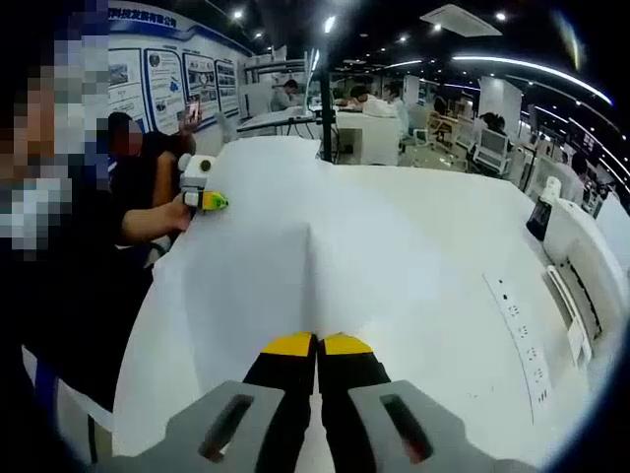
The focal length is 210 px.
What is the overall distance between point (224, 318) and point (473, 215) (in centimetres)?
54.6

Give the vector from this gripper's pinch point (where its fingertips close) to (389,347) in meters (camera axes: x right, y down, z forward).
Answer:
(0.072, 0.066, 0.073)

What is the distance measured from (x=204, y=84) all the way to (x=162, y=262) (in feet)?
10.179

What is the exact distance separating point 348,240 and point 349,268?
0.200 feet

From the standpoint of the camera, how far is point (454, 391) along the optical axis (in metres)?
0.142

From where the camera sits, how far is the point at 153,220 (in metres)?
0.343

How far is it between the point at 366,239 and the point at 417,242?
0.304 ft

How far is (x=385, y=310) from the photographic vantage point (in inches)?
9.35

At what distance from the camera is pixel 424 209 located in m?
0.409

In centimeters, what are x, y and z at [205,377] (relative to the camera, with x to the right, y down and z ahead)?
(-12.5, 15.6, 17.0)

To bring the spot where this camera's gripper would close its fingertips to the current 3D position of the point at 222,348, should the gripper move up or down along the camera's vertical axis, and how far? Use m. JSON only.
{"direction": "down", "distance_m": 0.073}

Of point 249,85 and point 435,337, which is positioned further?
point 249,85

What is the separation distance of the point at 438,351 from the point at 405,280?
11.4 cm

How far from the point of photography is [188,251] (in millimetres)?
325

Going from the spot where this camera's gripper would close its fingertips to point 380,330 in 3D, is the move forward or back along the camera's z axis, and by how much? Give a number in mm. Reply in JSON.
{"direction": "forward", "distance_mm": 90}

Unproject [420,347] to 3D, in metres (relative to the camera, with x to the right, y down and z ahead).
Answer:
(0.122, 0.125, 0.194)

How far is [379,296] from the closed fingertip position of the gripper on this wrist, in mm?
148

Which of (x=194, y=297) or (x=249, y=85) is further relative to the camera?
(x=249, y=85)

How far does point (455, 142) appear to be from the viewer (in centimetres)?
286.5

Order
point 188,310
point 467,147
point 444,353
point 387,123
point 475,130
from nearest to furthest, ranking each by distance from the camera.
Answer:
point 444,353, point 188,310, point 387,123, point 475,130, point 467,147

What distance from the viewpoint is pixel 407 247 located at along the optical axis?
321 millimetres

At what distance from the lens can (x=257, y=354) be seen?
7.86 inches

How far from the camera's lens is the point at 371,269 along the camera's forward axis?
291mm

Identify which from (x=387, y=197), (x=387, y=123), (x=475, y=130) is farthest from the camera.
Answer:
(x=475, y=130)

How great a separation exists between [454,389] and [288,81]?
13.048 feet

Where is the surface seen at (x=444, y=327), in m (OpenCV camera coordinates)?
(0.162, 0.111, 0.208)

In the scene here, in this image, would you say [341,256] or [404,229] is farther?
[404,229]
